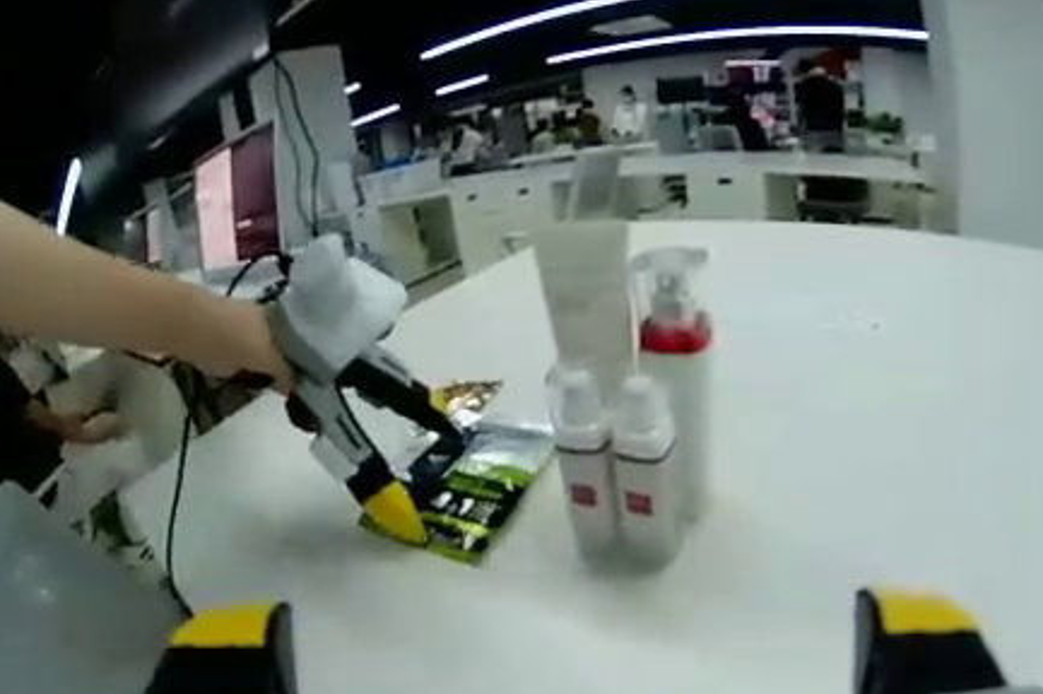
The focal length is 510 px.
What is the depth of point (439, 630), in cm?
25.6
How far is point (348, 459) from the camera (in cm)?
29.4
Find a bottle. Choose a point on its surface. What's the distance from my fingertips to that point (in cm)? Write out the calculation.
Where the fingertips would meet: pixel (616, 582), depth ≈ 12.8 cm
Bottle: pixel (644, 425), depth ≈ 24.1 cm
Forward = object depth − fingertip depth = 24.1 − 12.8 = 11.3 cm
Right of the fingertips ≈ 2.3 cm
Down from the fingertips ≈ -3.2 cm
Total distance = √(forward² + right² + down²) = √(11.3² + 2.3² + (-3.2)²) = 12.0 cm
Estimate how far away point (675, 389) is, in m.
0.27
